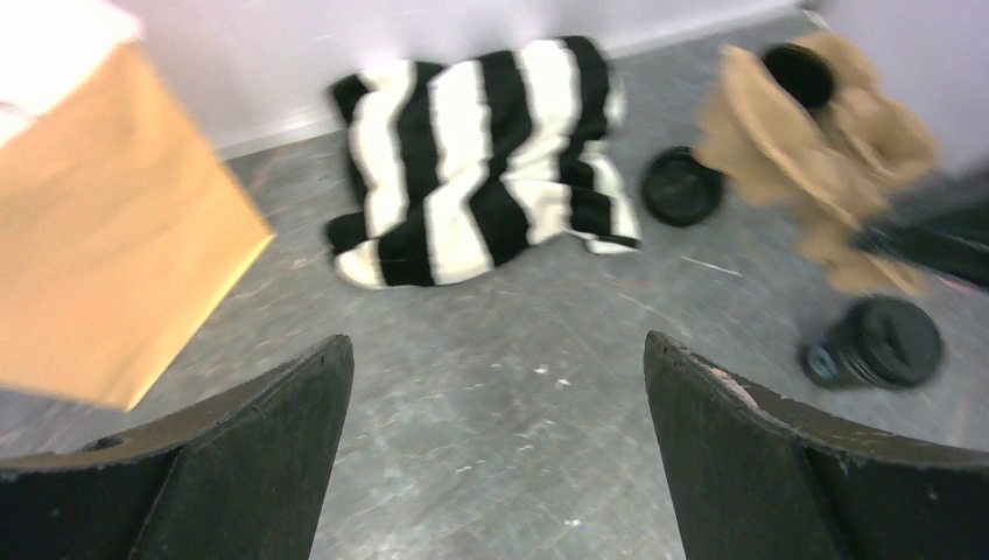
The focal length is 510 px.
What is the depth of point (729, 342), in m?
0.537
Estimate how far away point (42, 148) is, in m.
0.283
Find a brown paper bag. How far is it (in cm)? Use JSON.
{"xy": [135, 232], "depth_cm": 37.3}
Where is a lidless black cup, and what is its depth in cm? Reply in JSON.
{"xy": [881, 349], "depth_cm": 43.3}
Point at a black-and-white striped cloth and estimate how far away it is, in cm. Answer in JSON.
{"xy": [482, 169], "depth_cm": 51.2}
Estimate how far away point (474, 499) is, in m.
0.459
